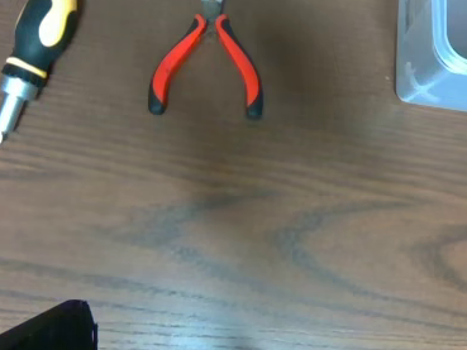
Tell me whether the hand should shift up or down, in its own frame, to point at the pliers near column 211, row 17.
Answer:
Up.
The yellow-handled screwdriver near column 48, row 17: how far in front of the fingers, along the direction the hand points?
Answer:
0.221 m.
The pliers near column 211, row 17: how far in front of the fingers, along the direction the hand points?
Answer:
0.266 m.
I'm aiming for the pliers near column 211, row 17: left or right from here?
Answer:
Left.
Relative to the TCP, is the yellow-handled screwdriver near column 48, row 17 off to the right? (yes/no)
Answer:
No.
